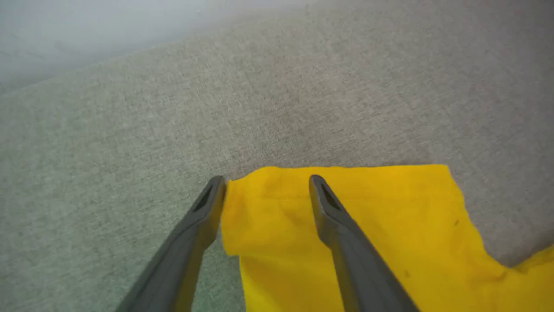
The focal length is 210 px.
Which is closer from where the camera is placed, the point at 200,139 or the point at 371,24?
the point at 200,139

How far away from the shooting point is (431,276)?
10.6 centimetres

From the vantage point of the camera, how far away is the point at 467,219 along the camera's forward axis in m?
0.12

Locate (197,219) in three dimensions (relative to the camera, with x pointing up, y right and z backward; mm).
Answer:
(-23, -27, -73)

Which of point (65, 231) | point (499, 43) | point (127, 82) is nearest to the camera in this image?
point (65, 231)

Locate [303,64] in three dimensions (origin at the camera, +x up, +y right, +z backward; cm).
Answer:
(6.2, 2.0, -15.3)

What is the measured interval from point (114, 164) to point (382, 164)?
155 millimetres

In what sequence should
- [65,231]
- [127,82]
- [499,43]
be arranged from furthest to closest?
[499,43] → [127,82] → [65,231]

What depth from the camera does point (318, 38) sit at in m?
0.16

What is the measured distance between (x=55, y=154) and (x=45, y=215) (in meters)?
0.04

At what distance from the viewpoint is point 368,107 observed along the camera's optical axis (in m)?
0.14

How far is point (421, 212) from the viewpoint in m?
0.12

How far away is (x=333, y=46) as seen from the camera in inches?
6.34

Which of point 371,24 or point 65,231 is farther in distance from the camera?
point 371,24

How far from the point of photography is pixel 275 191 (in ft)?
0.39

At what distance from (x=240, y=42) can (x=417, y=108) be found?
13.3 centimetres

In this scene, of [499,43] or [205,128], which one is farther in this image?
[499,43]

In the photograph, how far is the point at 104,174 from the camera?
0.380ft

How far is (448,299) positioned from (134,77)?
0.725 feet

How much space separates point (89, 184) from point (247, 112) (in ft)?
0.32

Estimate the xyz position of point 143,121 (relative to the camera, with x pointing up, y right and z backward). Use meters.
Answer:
(0.017, -0.079, -0.127)

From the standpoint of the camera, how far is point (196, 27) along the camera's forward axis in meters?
0.24
